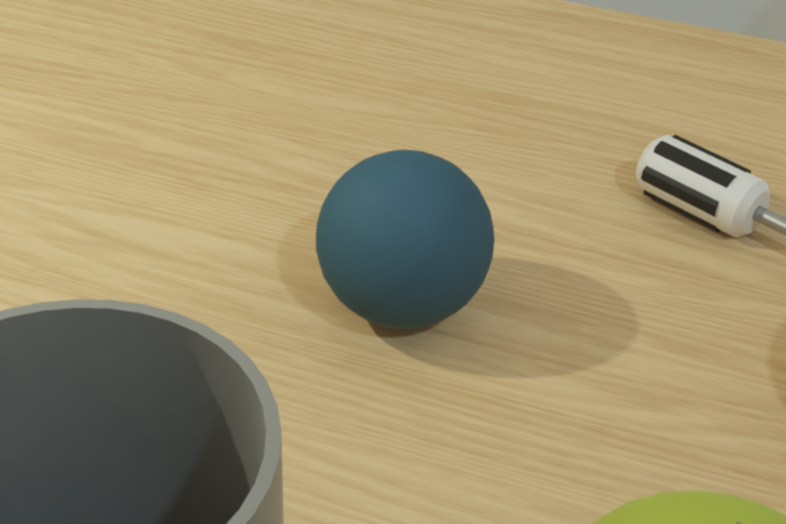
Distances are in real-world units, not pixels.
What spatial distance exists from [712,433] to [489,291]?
9.3 centimetres

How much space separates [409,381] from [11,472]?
14.8 cm

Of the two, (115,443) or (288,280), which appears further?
(288,280)

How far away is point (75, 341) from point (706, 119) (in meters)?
0.339

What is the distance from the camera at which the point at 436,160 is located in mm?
435

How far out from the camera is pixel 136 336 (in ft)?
0.996

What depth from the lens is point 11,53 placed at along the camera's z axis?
592mm

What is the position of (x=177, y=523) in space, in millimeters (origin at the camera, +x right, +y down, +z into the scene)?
(-53, 65, 338)

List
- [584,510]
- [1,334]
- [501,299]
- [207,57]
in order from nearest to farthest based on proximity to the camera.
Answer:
[1,334], [584,510], [501,299], [207,57]

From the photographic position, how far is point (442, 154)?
54.0 centimetres

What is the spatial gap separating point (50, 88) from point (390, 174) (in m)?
0.208

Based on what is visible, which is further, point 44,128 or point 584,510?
point 44,128

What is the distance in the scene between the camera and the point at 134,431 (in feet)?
1.057

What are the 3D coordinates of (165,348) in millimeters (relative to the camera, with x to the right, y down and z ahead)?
(-50, 19, 303)

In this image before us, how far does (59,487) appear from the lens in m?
0.331

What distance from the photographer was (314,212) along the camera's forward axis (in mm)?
506

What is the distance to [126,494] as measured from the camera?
336mm
